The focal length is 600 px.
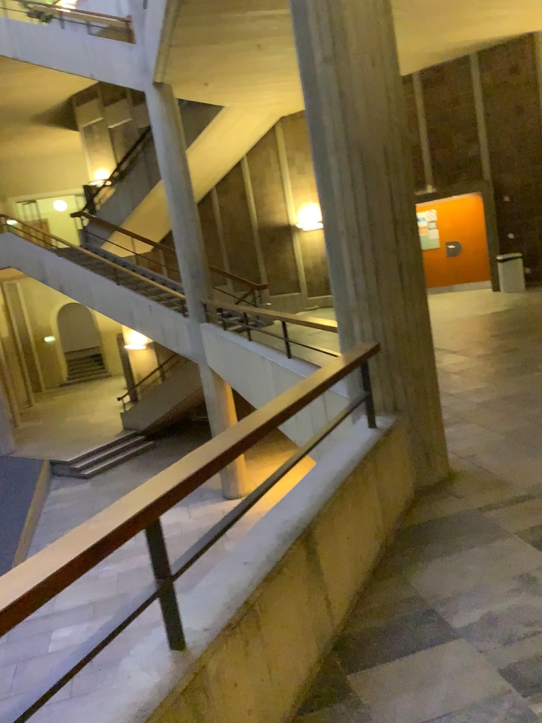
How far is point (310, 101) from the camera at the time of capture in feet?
10.4

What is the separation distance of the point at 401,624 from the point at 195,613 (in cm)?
96

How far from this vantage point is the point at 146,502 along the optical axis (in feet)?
4.93

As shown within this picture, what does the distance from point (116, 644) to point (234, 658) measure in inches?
13.8

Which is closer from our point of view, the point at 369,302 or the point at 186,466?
the point at 186,466

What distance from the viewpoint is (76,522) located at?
2332 millimetres

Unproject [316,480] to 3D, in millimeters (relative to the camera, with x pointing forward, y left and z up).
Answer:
(2594, -201, -547)

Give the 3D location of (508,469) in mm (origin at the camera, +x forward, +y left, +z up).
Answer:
(3562, -1415, -684)

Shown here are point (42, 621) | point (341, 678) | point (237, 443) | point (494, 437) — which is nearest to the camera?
point (42, 621)

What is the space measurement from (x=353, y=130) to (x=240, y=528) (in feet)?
6.86

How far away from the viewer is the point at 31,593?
116 centimetres

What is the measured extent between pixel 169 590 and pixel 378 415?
1.95 meters

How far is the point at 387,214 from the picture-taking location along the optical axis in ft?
10.5

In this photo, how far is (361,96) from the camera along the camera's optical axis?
3.08m

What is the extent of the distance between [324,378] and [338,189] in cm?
120

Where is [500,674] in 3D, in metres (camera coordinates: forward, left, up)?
(1.96, -0.75, -1.05)

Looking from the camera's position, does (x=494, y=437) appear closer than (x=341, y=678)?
No

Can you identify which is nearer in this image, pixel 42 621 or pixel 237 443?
pixel 42 621

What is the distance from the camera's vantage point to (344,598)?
2447 mm

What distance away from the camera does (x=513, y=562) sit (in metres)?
2.59

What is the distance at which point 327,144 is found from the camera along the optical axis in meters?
3.19

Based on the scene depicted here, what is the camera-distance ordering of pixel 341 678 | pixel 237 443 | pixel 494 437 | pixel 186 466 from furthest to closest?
pixel 494 437 > pixel 341 678 > pixel 237 443 > pixel 186 466

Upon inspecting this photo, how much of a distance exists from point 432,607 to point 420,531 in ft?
2.06
